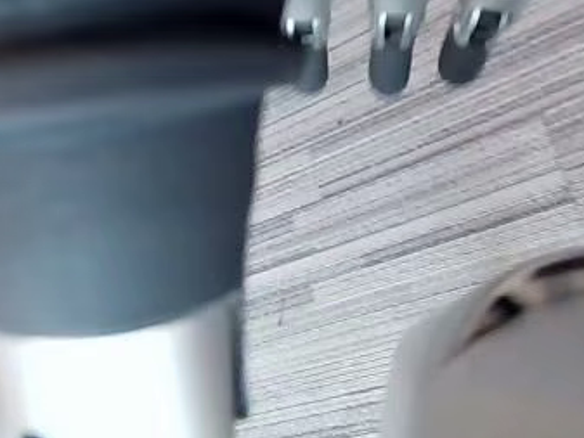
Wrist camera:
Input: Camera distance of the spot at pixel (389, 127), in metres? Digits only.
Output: 0.647
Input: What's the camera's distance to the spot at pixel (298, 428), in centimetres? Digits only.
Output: 64.1
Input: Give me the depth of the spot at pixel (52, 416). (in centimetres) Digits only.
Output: 6.8
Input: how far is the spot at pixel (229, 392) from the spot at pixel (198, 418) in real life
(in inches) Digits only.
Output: 0.3
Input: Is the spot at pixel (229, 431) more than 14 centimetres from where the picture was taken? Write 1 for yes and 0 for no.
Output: 0
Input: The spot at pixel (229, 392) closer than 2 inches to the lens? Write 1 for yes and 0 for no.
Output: 0
